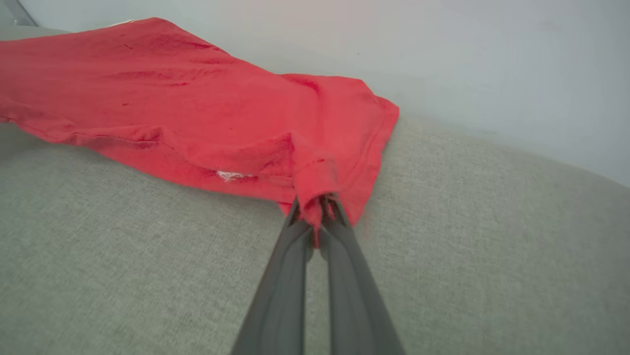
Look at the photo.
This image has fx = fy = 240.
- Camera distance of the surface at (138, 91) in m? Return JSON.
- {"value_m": 0.239}
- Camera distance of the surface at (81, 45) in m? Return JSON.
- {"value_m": 0.268}
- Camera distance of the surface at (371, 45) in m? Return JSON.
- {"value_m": 0.385}
